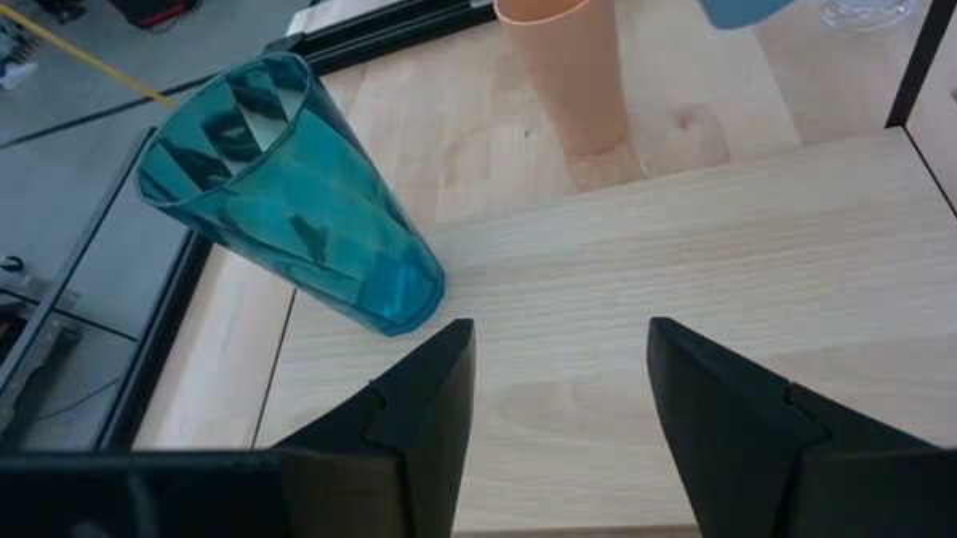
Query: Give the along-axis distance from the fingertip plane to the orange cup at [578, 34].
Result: around 252 mm
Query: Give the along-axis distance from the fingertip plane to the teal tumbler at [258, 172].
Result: around 101 mm
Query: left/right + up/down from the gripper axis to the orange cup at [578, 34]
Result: 28 mm to the right / 75 mm up
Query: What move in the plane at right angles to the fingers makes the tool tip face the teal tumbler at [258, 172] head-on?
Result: 110 mm to the left / 18 mm up
